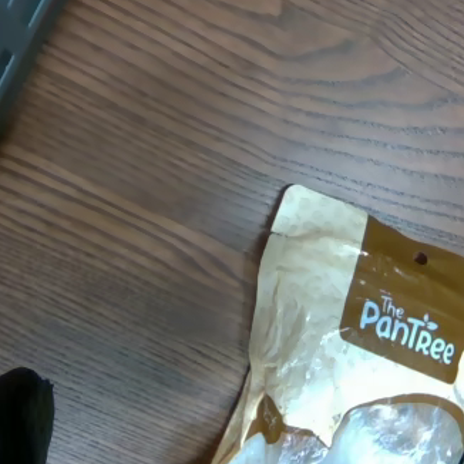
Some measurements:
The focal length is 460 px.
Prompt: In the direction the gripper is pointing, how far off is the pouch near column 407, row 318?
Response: 108 mm.

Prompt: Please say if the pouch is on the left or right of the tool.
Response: Right.

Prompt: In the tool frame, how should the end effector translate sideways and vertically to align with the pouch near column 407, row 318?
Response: 68 mm to the right and 60 mm down.

